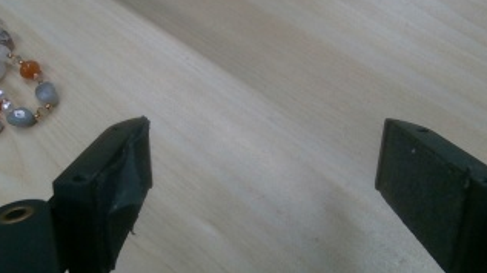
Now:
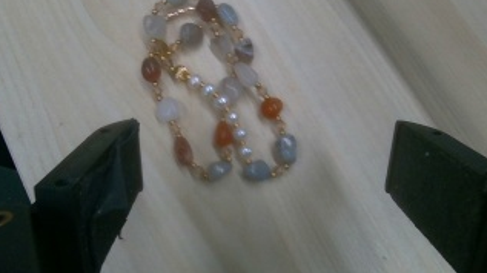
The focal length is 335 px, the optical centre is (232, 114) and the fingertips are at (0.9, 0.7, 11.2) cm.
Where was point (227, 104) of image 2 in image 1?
out of view
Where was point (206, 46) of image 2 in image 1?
out of view
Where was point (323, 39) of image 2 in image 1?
[73, 12]
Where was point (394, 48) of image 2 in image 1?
[134, 0]
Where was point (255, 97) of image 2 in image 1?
[15, 67]
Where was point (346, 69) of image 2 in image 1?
[96, 26]
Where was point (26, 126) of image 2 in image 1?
out of view
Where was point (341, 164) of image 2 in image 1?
[102, 91]
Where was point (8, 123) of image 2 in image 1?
out of view
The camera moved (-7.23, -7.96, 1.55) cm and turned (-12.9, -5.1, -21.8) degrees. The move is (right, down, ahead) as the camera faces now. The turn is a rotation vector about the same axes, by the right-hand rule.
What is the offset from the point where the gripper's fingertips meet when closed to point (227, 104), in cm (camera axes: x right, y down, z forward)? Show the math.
Match in image 1: out of view, so can't triangulate
Estimated depth ≈ 13.0 cm
Right of the camera = (x - centre x) · depth / focal length = (227 - 232) · 13.0 / 335 = -0.2 cm
Down from the camera = (y - centre y) · depth / focal length = (104 - 114) · 13.0 / 335 = -0.4 cm
Offset = (right, down, depth) - fingertips = (-0.2, -0.4, 13.0) - (0.9, 0.7, 11.2) = (-1.1, -1.1, 1.8) cm
Between the fingers? no
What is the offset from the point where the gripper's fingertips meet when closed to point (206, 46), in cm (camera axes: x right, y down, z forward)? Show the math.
Match in image 1: out of view, so can't triangulate
Estimated depth ≈ 13.5 cm
Right of the camera = (x - centre x) · depth / focal length = (206 - 232) · 13.5 / 335 = -1.0 cm
Down from the camera = (y - centre y) · depth / focal length = (46 - 114) · 13.5 / 335 = -2.7 cm
Offset = (right, down, depth) - fingertips = (-1.0, -2.7, 13.5) - (0.9, 0.7, 11.2) = (-1.9, -3.4, 2.3) cm
Between the fingers? no
